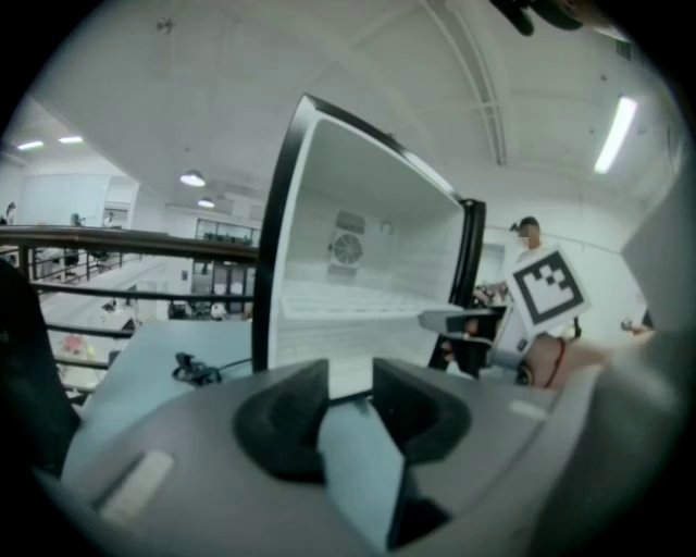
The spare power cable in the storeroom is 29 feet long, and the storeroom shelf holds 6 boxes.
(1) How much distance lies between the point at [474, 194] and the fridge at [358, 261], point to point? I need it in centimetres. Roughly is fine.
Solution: 292 cm
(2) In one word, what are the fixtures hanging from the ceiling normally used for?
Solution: Lighting
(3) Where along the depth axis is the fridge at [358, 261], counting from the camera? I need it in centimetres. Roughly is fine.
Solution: 45 cm
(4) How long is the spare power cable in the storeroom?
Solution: The spare power cable is 29 feet long.
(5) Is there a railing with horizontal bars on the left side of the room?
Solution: Yes, a dark railing with horizontal bars runs along the left side.
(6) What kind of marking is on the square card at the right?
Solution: Black and white blocky squares
